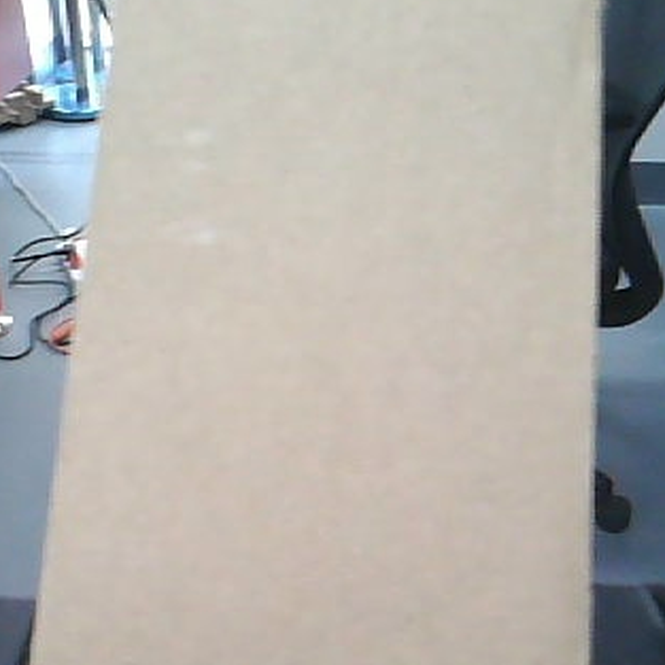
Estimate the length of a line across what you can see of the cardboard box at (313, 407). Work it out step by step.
Real size ≈ 4.3 cm
Edges: (65, 402), (594, 413)
Apparent size = √((594 − 65)² + (413 − 402)²) = 529 px
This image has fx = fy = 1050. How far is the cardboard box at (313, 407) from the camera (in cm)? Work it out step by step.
Depth = focal length × real size ÷ apparent size = 1050 × 4.3 ÷ 529 = 8.5 cm
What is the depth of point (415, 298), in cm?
8.5
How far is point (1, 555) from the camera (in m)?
1.648
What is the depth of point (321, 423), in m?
0.084
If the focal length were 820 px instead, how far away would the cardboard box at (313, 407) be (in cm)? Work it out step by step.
Depth = focal length × real size ÷ apparent size = 820 × 4.3 ÷ 529 = 6.7 cm
